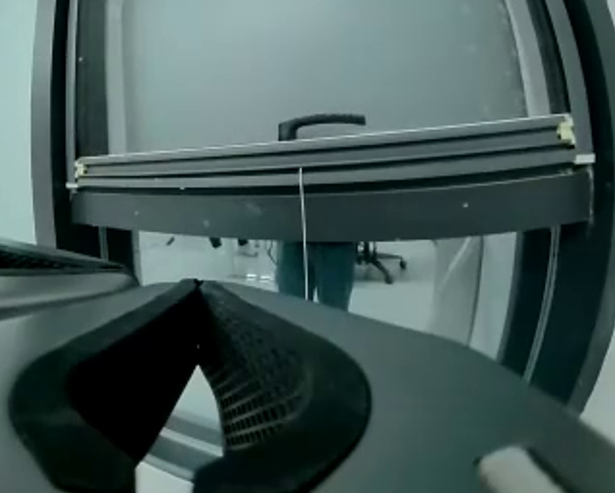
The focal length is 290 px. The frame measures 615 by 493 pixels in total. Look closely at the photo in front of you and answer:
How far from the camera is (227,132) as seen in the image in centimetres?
50.0

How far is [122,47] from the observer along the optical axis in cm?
44.9

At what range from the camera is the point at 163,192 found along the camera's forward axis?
49.0 centimetres

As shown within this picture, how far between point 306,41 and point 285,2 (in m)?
0.085

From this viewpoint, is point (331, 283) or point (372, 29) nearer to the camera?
point (372, 29)

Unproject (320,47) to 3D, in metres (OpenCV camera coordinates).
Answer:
(0.042, -0.325, 0.430)

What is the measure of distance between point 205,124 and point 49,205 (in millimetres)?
416

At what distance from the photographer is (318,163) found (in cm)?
43.7

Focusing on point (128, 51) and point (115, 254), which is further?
point (115, 254)

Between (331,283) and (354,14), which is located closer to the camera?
(354,14)

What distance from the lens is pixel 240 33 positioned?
42.7 centimetres

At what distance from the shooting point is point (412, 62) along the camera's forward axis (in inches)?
16.92

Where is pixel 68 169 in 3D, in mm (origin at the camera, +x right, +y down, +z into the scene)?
(-516, -137, 487)

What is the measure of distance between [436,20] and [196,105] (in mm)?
461

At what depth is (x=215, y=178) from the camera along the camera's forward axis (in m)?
0.459

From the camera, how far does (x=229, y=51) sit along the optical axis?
0.442 m

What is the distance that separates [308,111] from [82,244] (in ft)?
1.947

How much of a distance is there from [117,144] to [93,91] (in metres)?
0.138

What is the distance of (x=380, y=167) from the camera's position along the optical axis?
1.429 ft

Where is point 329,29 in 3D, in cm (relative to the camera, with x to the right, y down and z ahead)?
(6.2, -35.1, 41.7)

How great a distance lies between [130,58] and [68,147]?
255mm
